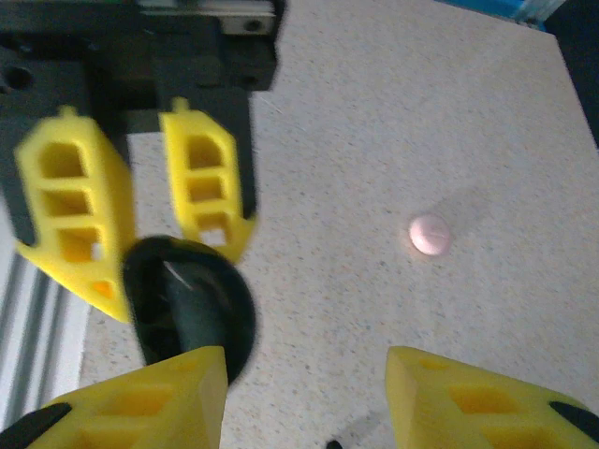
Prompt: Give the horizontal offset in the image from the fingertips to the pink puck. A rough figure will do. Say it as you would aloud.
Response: Right: six inches

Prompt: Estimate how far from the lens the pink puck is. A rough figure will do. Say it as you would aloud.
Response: Sixteen inches

